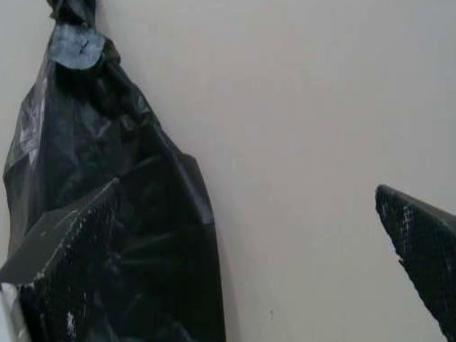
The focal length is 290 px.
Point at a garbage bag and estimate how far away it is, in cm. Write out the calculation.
Position in the image: (111, 163)
Edge pixels: (5, 186), (197, 164)
Size in the image = sqrt((197 - 5)**2 + (186 - 164)**2) = 193 px
True size ~ 28.0 cm
Distance = focal length * true size / size in the image = 290 * 28.0 / 193 = 42.1 cm
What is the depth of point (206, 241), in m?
0.374
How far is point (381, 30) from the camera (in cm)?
35.5
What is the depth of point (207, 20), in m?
0.394
